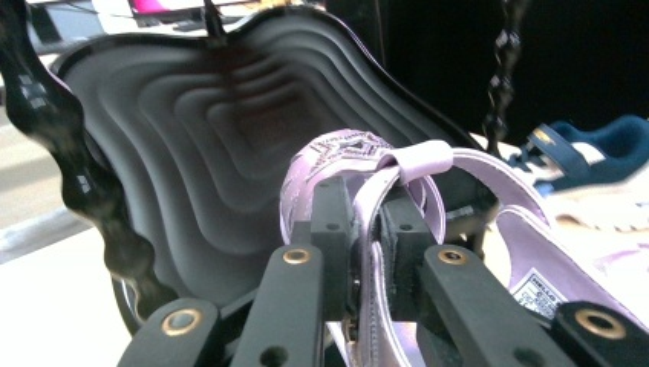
Would you say point x=433, y=165 or point x=164, y=190 is farther from the camera?
1) point x=433, y=165
2) point x=164, y=190
=> 2
how far away is point x=164, y=190 from point x=433, y=165
1) 19 cm
2) 13 cm
3) 6 cm
4) 9 cm
=> 1
If I'm looking through this camera, how far away is point x=158, y=272?
1) 19 cm
2) 33 cm
3) 11 cm
4) 6 cm
=> 1
Point x=95, y=49 to point x=418, y=153, how far?
1) 19 cm
2) 45 cm
3) 13 cm
4) 30 cm
=> 4
Tell me the distance from the viewpoint to point x=143, y=222.
1) 13 cm
2) 35 cm
3) 21 cm
4) 59 cm
=> 3
Which one is farther, camera-wise: point x=95, y=49 or point x=628, y=17?
1) point x=95, y=49
2) point x=628, y=17
=> 2
What's the depth of point x=418, y=153 in this frame?
1) 10 cm
2) 5 cm
=> 1
